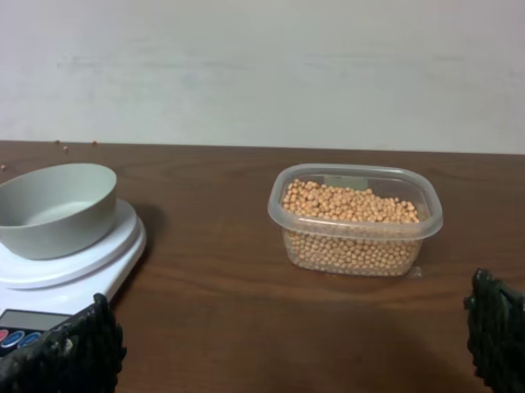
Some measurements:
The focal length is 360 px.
Mirror this picture across its vertical midline: is the bowl near (45, 212) now right or left of centre?
Right.

Which half of the photo, right or left, would you crop off to keep the part of the scale near (13, 296)?
Right.

